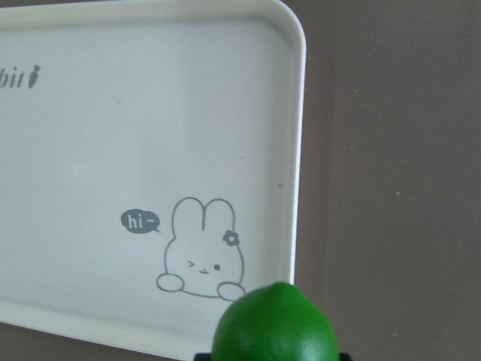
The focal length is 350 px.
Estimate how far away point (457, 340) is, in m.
0.189
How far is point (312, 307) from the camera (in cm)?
12.9
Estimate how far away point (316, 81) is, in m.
0.206
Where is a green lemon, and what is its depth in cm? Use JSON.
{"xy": [273, 323], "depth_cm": 11.6}
